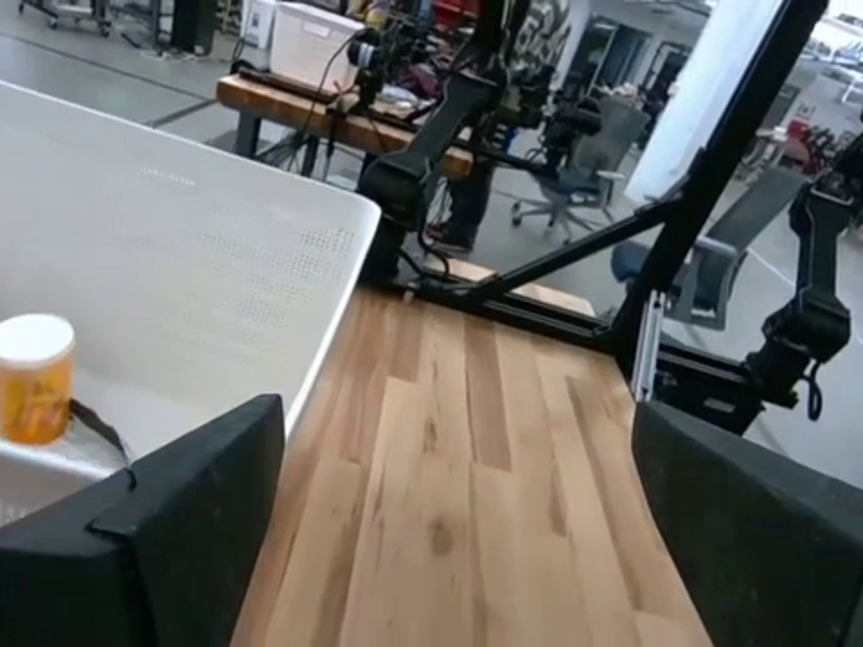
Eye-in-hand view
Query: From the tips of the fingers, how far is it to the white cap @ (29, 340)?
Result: 329mm
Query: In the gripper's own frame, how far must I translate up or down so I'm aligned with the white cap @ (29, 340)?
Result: 67mm down
